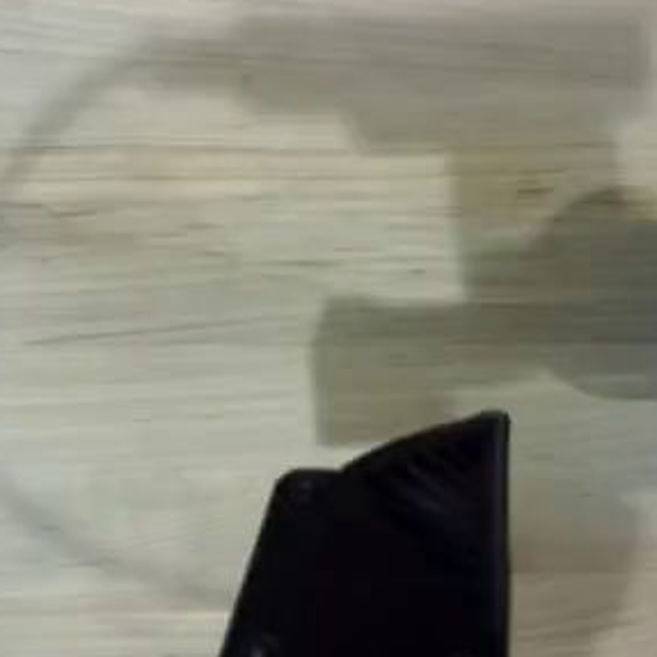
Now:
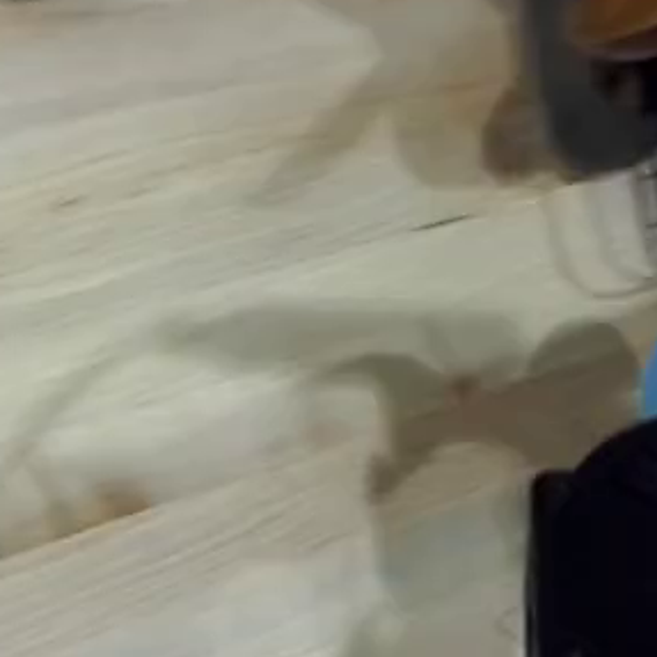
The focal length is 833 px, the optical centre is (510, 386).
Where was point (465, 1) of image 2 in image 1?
out of view
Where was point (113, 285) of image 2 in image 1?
[546, 310]
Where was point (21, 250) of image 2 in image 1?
[460, 237]
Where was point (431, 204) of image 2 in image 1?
out of view
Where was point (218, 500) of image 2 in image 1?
[568, 589]
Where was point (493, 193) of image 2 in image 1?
out of view
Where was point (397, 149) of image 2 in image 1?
out of view
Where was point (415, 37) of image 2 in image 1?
out of view
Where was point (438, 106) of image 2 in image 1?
out of view
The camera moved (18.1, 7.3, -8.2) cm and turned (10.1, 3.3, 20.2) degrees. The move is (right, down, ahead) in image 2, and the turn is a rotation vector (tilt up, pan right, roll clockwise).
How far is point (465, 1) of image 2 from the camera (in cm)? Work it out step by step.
In image 1: out of view, so can't triangulate
Depth ~ 44.1 cm
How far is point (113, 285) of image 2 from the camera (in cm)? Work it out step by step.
In image 1: (546, 310)
Lens distortion: small
Without the rotation = (546, 310) rotated by (-10.1, -3.3, -20.2) degrees = (496, 455)
Disparity in x = 496 - 113 = 383 px
Pixels from centre = 496 - 510 = -14 px
Depth = (focal length * move right - pixels from centre * move ahead) / disparity = (833 * 18.1 - (-14) * (-8.2)) / 383 = (15077.3 - 114.8) / 383 = 14962.5 / 383 = 39.1 cm
